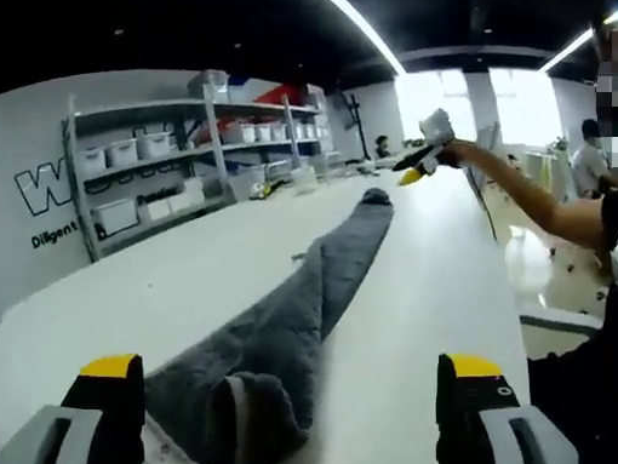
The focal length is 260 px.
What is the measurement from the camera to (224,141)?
3134mm

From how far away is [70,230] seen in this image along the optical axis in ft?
5.406

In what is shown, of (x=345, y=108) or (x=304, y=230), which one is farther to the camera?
(x=345, y=108)

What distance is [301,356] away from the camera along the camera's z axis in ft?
0.625

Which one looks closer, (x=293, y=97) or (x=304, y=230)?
(x=304, y=230)

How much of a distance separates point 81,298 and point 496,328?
776 mm

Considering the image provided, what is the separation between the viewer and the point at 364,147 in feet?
7.705

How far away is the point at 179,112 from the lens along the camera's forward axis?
2.459 meters

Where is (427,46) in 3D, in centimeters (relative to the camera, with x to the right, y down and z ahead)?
(266.8, -406.9, 409.2)

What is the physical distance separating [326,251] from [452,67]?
6.262 m

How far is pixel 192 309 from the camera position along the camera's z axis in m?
0.335

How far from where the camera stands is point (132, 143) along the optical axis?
183.1 centimetres

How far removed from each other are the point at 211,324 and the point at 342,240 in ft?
0.837

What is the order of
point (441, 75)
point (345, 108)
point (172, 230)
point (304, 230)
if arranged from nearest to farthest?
point (304, 230) → point (172, 230) → point (345, 108) → point (441, 75)

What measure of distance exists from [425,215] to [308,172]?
2.536 ft

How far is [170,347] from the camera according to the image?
249 millimetres

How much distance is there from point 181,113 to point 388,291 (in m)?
3.106

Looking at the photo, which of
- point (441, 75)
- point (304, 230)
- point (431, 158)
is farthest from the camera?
point (441, 75)

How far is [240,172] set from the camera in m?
3.657

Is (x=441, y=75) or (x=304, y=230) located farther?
(x=441, y=75)

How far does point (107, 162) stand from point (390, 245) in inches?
97.69

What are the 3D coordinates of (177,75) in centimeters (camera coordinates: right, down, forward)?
(-169.4, -213.6, 264.4)

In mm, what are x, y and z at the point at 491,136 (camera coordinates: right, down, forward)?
(710, -376, 757)
